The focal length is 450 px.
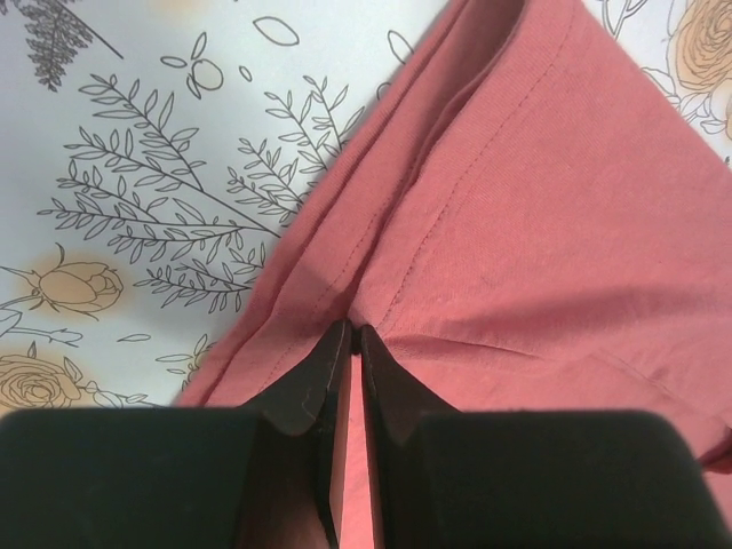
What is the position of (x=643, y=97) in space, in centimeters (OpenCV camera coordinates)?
(8.8, -5.6, 13.7)

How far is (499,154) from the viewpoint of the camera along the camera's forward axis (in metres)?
0.133

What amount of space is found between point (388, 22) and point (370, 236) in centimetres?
5.6

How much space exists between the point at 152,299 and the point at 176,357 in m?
0.023

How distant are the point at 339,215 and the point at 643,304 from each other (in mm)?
150

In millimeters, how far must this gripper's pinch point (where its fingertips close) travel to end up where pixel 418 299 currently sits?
25

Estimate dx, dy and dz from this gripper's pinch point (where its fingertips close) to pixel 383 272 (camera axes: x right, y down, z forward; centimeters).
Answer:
(1.0, -2.0, -0.8)

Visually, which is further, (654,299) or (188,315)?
(654,299)

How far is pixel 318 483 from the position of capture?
8.1 cm

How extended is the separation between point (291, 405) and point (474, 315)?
10.5 cm

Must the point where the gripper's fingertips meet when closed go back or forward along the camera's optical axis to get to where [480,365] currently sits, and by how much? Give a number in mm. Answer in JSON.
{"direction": "forward", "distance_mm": 35}

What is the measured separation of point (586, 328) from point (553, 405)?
0.184 feet

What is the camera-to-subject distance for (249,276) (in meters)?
0.133

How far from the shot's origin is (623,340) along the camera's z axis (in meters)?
0.202

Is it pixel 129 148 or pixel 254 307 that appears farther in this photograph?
pixel 254 307

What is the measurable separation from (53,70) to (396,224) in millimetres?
90

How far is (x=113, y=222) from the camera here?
0.369 feet

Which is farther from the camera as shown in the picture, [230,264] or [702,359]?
[702,359]

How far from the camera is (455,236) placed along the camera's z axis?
0.474ft

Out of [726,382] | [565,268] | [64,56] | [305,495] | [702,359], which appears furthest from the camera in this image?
[726,382]

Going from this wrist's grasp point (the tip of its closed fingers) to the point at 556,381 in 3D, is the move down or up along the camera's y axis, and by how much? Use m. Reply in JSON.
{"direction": "down", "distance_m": 0.031}

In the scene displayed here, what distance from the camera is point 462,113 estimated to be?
0.120 metres

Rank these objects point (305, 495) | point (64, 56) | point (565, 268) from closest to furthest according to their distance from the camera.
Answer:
point (305, 495)
point (64, 56)
point (565, 268)

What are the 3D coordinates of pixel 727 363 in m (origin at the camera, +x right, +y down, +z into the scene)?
(0.210, 0.048, 0.251)

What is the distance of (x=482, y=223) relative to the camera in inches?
5.76

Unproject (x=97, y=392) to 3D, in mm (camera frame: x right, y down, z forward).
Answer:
(-80, 35, 137)

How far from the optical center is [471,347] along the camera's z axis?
0.579 ft
